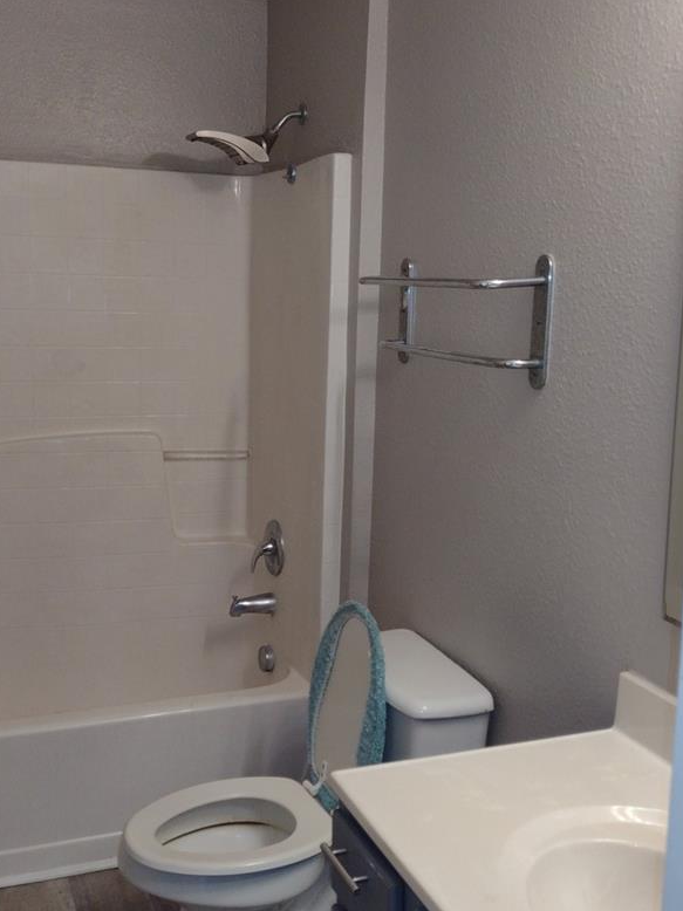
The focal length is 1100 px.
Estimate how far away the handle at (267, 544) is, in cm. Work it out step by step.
Edges: (278, 521), (266, 570)
Real size ≈ 15.6 cm
Size in pixels = √((278 − 266)² + (570 − 521)²) = 50 px
Depth = focal length × real size / size in pixels = 1100 × 15.6 / 50 = 343.2 cm
